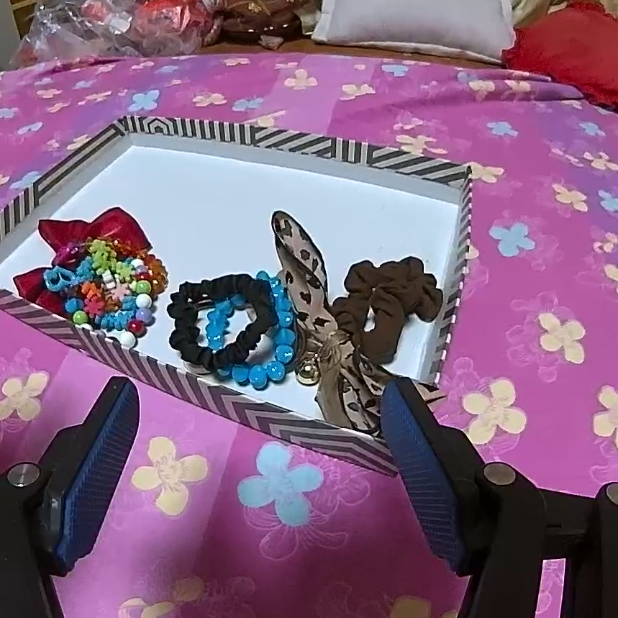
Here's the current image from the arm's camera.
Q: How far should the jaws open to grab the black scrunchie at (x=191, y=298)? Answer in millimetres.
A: 58 mm
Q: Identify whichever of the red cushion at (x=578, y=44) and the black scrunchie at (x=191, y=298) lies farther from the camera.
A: the red cushion
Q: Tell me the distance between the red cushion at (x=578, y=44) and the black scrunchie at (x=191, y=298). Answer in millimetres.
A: 760 mm
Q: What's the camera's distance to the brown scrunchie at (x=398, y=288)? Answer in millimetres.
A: 224 mm
